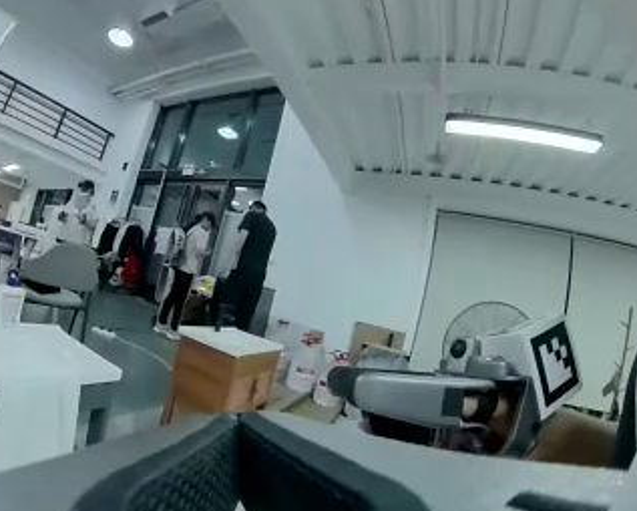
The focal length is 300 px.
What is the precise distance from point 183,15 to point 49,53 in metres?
3.033

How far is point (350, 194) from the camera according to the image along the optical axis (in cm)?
414.6

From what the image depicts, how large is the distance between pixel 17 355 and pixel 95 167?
6.865 metres

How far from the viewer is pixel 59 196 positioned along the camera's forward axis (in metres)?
5.031

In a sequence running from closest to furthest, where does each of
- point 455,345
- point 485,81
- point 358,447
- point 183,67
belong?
point 358,447
point 455,345
point 485,81
point 183,67

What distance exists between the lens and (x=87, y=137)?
17.197ft

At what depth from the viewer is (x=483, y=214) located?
368.3cm

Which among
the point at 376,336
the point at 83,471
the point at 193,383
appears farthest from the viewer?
the point at 376,336

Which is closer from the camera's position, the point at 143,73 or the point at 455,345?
the point at 455,345

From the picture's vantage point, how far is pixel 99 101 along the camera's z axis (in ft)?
17.520

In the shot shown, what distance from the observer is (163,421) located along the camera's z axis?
4.704 feet

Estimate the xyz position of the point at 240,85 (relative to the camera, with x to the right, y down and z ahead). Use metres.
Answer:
(-1.349, -3.274, 5.253)

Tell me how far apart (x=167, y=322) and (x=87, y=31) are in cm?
633.8

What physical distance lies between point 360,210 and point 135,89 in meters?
5.826

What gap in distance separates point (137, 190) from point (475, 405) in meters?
6.923

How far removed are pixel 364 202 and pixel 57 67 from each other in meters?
6.604

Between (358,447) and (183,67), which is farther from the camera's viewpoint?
(183,67)

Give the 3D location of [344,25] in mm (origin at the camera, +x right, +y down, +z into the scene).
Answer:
(256, -1551, 1842)

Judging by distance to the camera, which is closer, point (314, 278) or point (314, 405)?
point (314, 405)

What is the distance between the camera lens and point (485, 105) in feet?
7.635

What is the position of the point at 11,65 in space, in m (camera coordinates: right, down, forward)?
(-5.459, -3.796, 3.273)

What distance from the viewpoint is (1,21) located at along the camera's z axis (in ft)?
8.876

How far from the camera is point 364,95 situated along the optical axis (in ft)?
8.352
